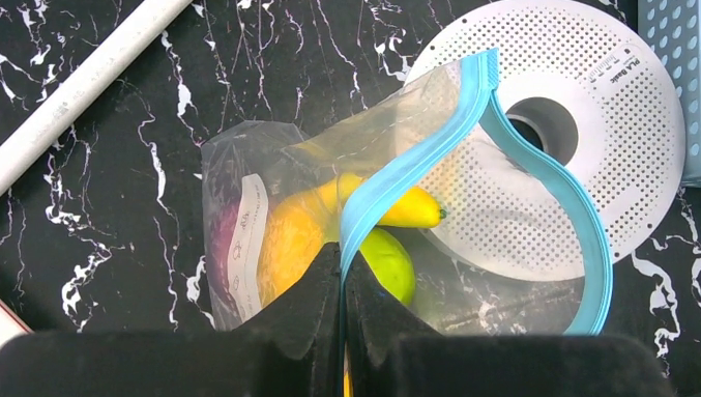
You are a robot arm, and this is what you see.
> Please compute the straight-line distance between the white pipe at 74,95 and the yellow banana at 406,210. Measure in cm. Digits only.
29.1
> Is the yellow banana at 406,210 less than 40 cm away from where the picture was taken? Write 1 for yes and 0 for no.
1
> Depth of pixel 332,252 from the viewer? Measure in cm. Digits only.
13.4
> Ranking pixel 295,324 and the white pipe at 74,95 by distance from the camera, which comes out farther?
white pipe at 74,95
